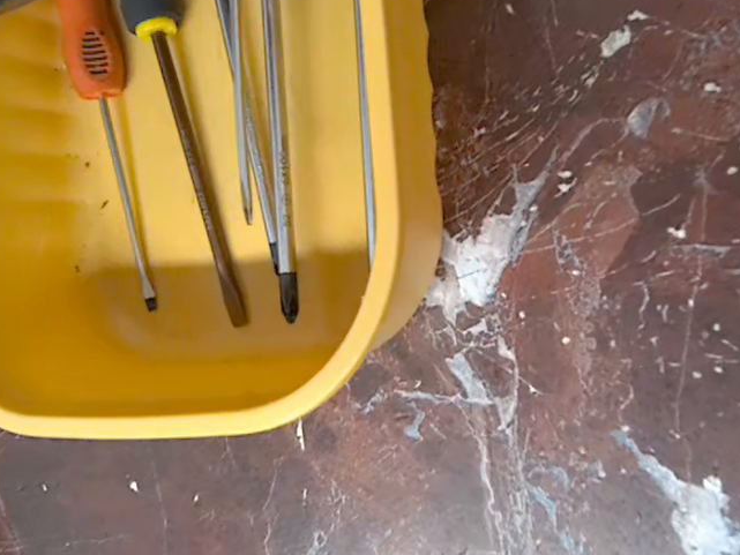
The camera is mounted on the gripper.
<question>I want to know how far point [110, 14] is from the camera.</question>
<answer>Point [110, 14] sits about 288 millimetres away.</answer>
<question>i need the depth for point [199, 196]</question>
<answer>It's 272 millimetres away.</answer>
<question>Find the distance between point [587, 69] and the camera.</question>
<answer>222 millimetres, roughly.</answer>
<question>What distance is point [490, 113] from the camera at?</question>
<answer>Point [490, 113] sits about 235 millimetres away.</answer>
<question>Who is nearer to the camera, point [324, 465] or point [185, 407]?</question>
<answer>It looks like point [185, 407] is nearer.</answer>
